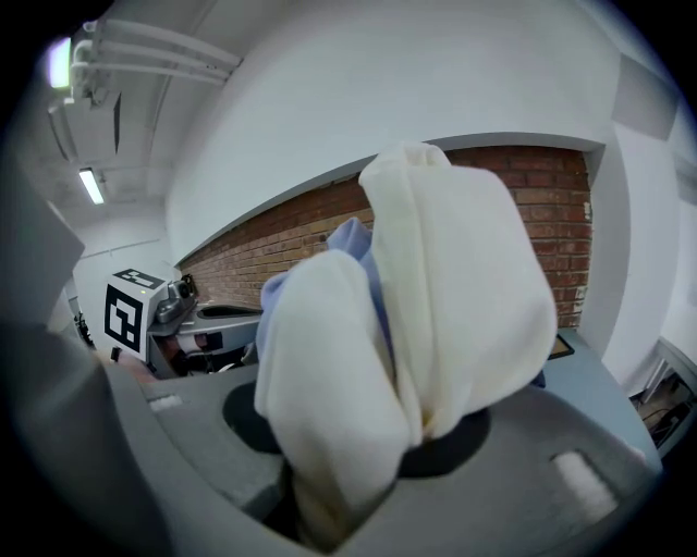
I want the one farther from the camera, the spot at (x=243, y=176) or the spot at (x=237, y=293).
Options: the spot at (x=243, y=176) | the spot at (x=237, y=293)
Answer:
the spot at (x=237, y=293)
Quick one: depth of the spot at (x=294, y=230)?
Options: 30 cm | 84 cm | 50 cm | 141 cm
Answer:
84 cm
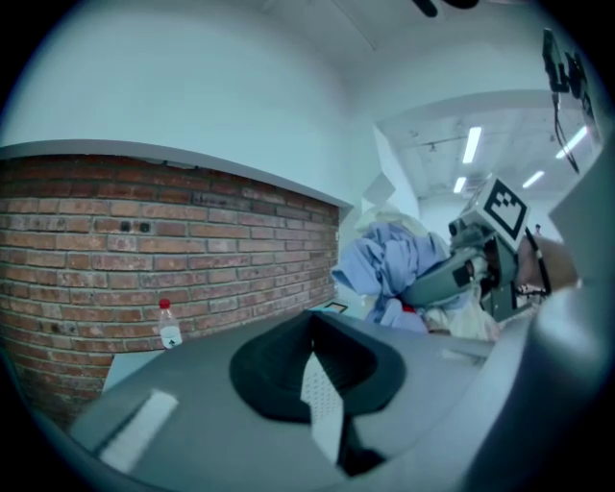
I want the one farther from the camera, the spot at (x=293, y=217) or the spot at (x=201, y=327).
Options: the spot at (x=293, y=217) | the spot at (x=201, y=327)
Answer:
the spot at (x=293, y=217)
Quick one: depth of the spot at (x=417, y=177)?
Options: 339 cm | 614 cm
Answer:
339 cm
